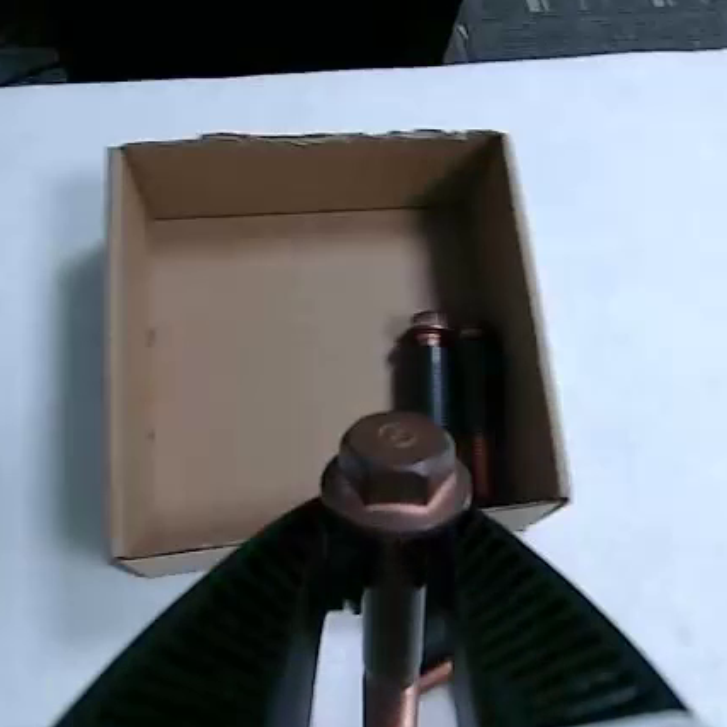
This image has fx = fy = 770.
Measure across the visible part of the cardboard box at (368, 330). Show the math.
True size ≈ 16.0 cm
Edges: (107, 364), (536, 309)
Size in the image = √((536 − 107)² + (364 − 309)²) = 433 px
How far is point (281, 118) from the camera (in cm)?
37.8
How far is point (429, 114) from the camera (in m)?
0.390
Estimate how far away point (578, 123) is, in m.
0.399
